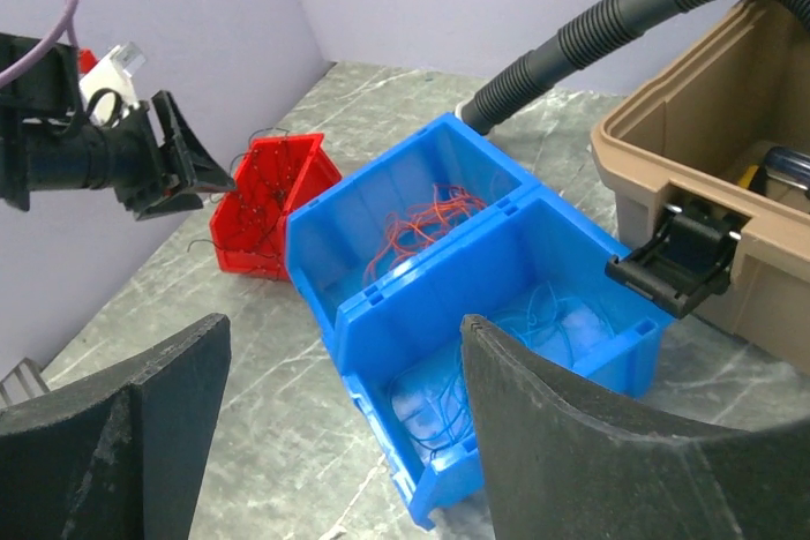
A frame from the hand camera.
**Question:** I need to know whether the blue bin at pixel <445, 156> is less than 200 mm from the hand's fingertips.
1: No
2: Yes
**Answer:** 1: No

